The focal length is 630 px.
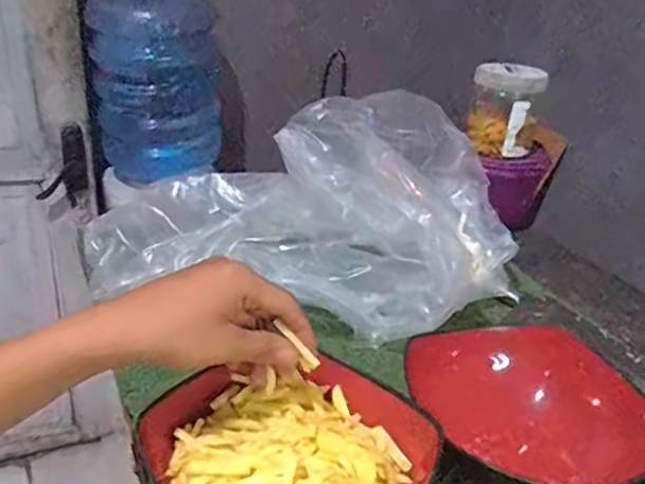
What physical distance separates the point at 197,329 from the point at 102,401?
1.447 metres

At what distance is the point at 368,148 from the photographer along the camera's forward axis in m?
0.680

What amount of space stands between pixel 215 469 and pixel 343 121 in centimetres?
42.7

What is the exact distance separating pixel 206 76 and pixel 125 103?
180 mm

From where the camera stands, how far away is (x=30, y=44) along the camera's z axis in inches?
46.59

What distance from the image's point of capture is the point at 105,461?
166.4cm

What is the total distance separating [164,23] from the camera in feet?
3.965

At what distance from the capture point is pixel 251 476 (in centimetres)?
38.9

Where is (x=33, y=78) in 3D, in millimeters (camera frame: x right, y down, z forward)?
(-577, -327, 1241)

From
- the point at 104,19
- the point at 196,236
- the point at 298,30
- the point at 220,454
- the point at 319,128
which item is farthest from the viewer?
the point at 298,30

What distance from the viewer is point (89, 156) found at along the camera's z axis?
4.602 feet

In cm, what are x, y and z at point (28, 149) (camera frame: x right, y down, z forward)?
(-63.4, -20.0, 133.9)

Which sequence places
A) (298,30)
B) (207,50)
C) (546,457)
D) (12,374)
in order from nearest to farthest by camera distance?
(12,374), (546,457), (207,50), (298,30)

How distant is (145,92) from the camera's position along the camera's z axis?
51.45 inches

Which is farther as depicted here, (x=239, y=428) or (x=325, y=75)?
(x=325, y=75)

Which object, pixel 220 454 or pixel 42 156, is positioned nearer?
pixel 220 454

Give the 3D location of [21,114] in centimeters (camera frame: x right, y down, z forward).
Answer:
(-62.5, -26.6, 129.2)

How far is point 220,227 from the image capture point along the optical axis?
0.607 metres

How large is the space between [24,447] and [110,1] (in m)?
1.201

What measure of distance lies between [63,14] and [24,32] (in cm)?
7.9

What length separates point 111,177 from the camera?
1.432 metres

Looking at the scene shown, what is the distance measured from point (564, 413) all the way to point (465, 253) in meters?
0.155

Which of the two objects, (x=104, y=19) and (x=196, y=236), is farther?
(x=104, y=19)
